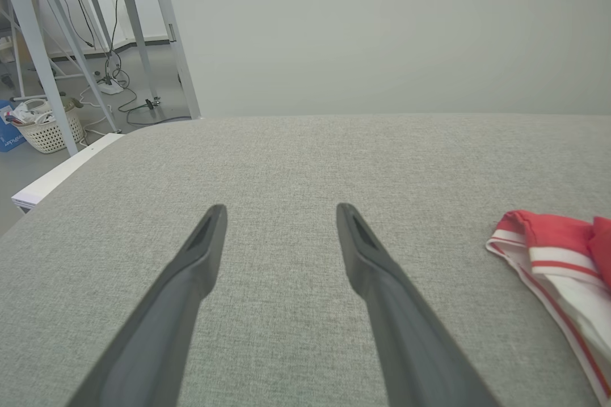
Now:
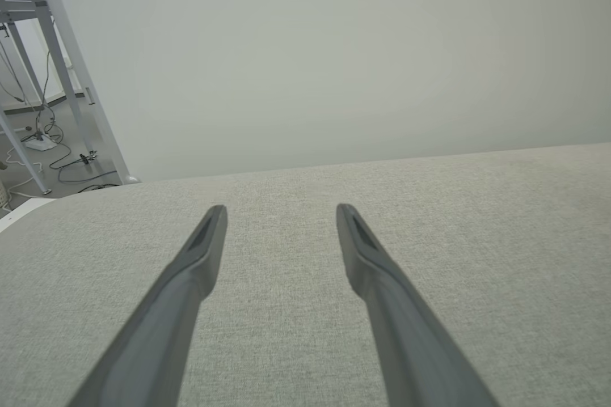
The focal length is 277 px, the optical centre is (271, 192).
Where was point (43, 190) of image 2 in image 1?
[115, 129]
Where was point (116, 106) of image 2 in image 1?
[196, 45]
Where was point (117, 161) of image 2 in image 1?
[191, 101]
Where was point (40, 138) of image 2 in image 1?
[109, 82]
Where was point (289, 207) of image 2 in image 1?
[379, 144]
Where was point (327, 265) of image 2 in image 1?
[423, 195]
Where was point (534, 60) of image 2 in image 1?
out of view
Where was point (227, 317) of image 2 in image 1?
[327, 227]
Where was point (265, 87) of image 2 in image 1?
[348, 30]
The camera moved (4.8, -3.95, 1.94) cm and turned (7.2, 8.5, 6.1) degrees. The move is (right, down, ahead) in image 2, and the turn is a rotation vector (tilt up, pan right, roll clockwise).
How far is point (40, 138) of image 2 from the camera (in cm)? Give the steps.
Same point in image 1: (109, 82)
Lens distortion: too large to triangulate
Estimated depth ≈ 173.0 cm
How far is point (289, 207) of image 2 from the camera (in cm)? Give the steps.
Same point in image 1: (379, 144)
Lens distortion: small
With the camera's turn undone = (379, 144) rotated by (-7.2, -8.5, -6.1) degrees = (329, 172)
Shift in x = 329 - 289 = 40 px
Pixels from centre = 329 - 271 = 58 px
Depth = (focal length * move right - pixels from centre * move ahead) / shift = (277 * 4.8 - 58 * 1.94) / 40 = (1329.6 - 112.52) / 40 = 1217.08 / 40 = 30.4 cm
